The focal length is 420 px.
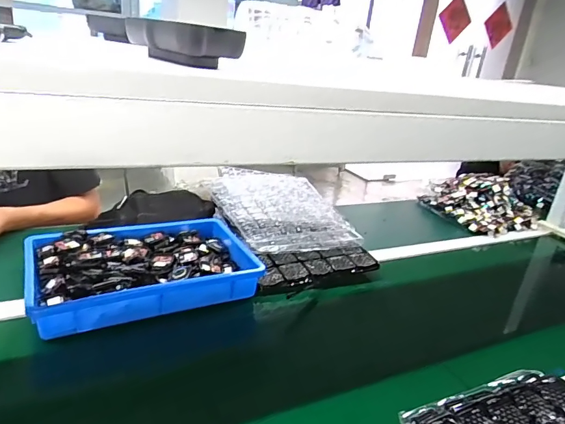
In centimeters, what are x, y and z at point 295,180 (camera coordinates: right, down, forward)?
(3.5, -8.4, 112.8)

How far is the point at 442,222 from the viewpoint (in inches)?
51.69

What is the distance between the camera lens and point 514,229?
1.176 m

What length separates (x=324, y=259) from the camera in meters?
0.882

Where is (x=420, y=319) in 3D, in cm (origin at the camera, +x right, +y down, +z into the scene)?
(38.5, 30.1, 118.2)

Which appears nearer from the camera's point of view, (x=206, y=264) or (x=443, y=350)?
(x=206, y=264)

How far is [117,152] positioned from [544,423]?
127.1 centimetres

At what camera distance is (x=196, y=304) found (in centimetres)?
70.9

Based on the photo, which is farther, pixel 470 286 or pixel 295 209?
pixel 470 286

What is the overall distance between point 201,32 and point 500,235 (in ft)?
3.636

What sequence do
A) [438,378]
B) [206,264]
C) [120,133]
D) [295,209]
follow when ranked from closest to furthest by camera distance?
1. [438,378]
2. [206,264]
3. [295,209]
4. [120,133]

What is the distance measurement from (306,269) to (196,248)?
0.721 feet

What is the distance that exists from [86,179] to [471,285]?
1065mm

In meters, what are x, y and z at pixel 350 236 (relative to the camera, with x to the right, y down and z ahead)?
(0.155, 0.056, 0.963)

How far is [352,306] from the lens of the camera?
100.1cm

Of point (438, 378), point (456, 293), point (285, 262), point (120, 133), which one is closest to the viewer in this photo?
point (438, 378)

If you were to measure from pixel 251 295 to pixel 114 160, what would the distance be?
0.812 m

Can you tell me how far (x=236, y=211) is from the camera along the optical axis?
0.893 meters

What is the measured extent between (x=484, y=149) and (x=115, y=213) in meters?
0.765

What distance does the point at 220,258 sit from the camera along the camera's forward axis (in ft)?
2.687

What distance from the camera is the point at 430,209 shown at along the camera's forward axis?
1322mm

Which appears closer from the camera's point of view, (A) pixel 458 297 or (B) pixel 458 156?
(B) pixel 458 156

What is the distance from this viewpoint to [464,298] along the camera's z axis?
1183 mm
